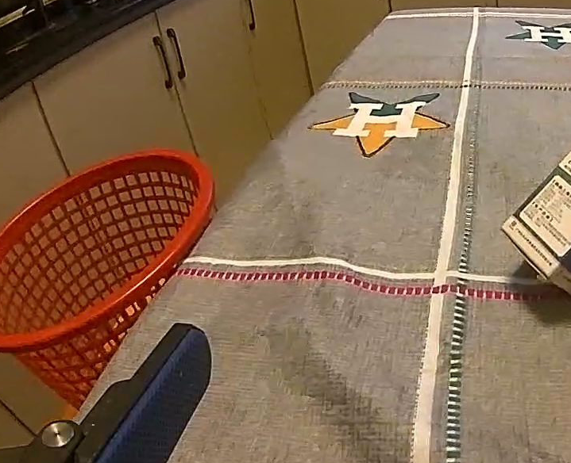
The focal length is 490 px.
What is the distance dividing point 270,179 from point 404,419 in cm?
18.9

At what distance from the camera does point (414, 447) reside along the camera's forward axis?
0.503 ft

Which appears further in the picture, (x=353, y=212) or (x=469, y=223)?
(x=353, y=212)

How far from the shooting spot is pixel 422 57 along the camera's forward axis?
1.473 feet

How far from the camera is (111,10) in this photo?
0.92 meters

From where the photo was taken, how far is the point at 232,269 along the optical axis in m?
0.25

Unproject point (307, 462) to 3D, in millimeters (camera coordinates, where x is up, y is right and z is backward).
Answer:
(-82, 4, -160)

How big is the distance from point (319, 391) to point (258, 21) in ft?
4.79

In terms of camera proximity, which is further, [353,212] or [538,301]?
[353,212]

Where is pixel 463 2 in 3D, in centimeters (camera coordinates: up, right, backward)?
(75.8, 55.8, -140.1)

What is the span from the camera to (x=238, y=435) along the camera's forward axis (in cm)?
17.6

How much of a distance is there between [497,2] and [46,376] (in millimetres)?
1591

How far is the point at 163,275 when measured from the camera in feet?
0.84

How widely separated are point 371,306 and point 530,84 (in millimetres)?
273

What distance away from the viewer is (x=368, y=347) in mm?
194

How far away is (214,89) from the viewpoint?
128.9 cm

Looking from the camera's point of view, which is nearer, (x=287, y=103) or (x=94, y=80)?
(x=94, y=80)

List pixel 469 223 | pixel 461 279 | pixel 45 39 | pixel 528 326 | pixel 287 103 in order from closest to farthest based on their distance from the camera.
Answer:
pixel 528 326
pixel 461 279
pixel 469 223
pixel 45 39
pixel 287 103

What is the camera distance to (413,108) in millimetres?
360

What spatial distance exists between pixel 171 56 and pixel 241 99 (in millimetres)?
349

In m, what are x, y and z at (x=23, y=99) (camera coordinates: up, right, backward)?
(0.210, -0.478, -0.752)

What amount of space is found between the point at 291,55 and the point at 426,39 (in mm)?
1255

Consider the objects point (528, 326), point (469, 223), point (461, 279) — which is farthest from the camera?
point (469, 223)
